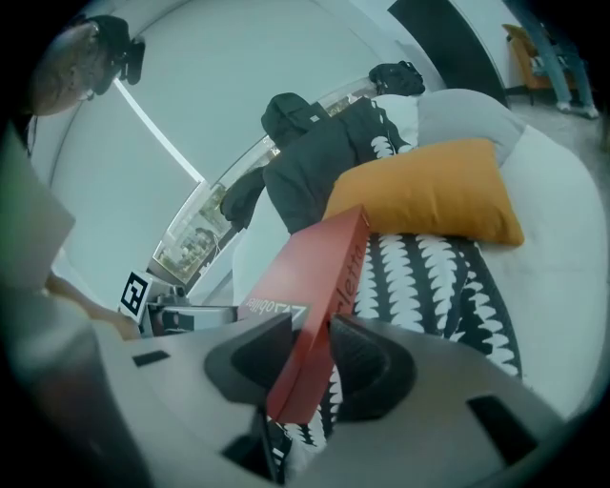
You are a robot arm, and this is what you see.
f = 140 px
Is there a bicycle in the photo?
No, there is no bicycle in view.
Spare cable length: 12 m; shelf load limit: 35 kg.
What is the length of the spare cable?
12 m
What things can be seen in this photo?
A red box, an orange pillow, black and white patterned fabric, dark clothing, a black-and-white square marker, a window with blinds, people and the gripper's jaws are in view.
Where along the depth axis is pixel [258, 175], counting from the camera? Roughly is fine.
About 62 centimeters
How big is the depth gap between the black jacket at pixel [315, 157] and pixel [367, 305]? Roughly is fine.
About 22 centimeters
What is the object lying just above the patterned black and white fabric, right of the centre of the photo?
An orange cushion.
